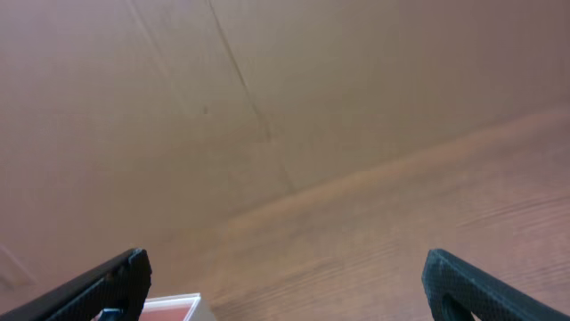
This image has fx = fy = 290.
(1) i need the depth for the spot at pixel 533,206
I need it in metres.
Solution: Somewhere near 0.347 m.
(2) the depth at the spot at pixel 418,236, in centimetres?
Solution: About 38.0 cm from the camera.
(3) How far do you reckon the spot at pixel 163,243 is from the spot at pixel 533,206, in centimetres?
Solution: Roughly 70.9 cm.
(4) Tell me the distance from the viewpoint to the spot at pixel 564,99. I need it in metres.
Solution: About 0.537 m.
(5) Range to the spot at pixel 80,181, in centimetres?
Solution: Roughly 68.1 cm.
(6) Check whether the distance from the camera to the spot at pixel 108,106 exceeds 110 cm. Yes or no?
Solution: No.
